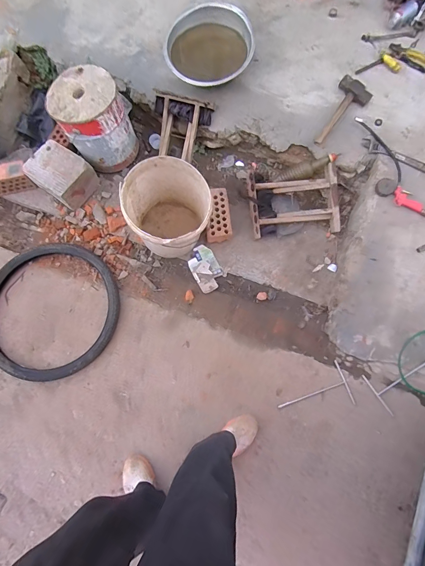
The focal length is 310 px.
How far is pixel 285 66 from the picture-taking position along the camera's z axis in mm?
1307

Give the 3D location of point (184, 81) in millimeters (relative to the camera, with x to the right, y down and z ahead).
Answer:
(-116, -824, 1277)

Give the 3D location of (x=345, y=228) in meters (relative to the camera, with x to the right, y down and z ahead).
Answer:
(0.596, -0.246, 1.400)

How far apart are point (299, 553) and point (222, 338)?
2.593 feet

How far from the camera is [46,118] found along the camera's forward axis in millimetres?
1482

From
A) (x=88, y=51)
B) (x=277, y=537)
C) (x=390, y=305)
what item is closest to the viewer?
(x=277, y=537)

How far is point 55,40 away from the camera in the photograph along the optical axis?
1395 mm

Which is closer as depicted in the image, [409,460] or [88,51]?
[409,460]

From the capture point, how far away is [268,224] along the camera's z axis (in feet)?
4.478

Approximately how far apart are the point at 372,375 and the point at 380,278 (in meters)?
0.392

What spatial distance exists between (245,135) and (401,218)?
0.747 metres

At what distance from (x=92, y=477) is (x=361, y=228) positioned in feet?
4.720

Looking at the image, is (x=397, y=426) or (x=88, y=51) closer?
(x=397, y=426)

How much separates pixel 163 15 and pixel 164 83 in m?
0.286

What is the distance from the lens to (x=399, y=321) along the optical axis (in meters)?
1.250

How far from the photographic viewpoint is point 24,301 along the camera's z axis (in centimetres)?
134.7

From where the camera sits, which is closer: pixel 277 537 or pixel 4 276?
pixel 277 537

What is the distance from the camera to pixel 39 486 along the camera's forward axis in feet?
3.796

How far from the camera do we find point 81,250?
55.43 inches

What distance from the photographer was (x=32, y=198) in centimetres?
148.8

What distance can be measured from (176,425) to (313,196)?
1.166 m

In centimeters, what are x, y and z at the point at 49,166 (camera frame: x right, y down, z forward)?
(-70.4, -50.3, 134.5)

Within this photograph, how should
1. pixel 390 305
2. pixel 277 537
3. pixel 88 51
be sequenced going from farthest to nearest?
pixel 88 51 > pixel 390 305 > pixel 277 537
